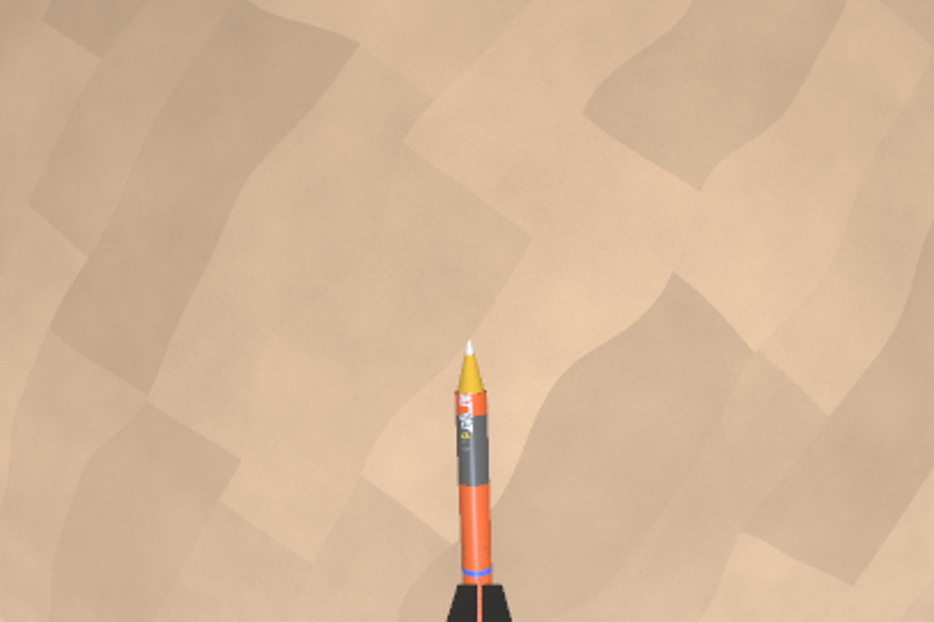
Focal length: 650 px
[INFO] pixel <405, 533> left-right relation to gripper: left
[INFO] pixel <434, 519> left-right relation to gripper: left
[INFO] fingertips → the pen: 46 millimetres
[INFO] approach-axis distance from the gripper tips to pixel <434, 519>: 53 millimetres
